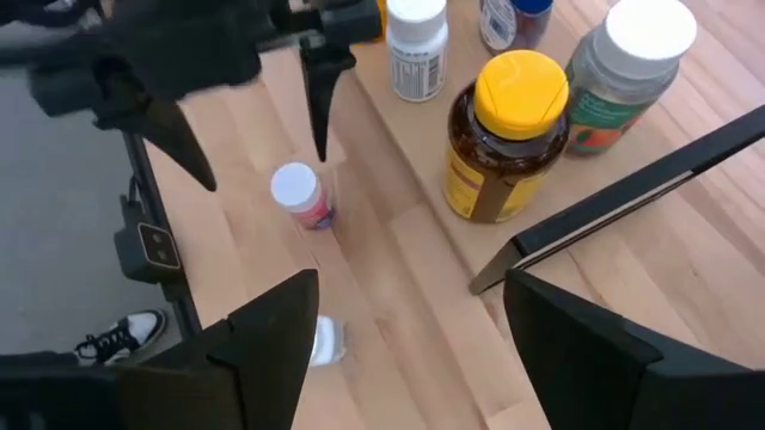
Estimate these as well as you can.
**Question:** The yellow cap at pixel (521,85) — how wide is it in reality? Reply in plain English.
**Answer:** The estimated width of the yellow cap at pixel (521,85) is 4.6 cm.

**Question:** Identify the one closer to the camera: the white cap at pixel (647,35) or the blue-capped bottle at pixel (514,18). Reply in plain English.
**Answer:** Between the blue-capped bottle at pixel (514,18) and the white cap at pixel (647,35), the nearer to the camera turns out to be the white cap.

